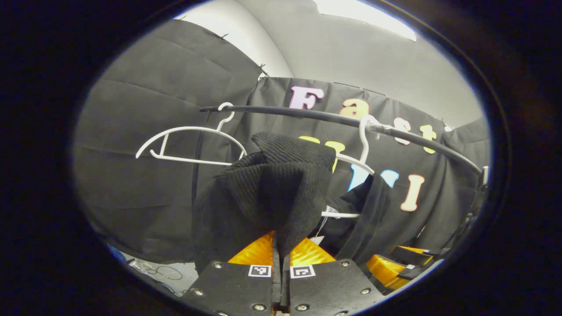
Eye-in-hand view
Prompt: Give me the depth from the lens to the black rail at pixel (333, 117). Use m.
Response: 0.244 metres.

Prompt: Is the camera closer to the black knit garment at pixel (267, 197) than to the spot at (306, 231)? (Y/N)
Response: N.

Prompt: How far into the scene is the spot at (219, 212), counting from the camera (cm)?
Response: 13.3 centimetres.

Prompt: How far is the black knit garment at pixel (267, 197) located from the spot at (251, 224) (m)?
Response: 0.043 metres.

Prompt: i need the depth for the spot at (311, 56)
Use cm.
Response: 190.6 centimetres.

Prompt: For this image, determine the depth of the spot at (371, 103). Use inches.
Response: 34.3 inches.

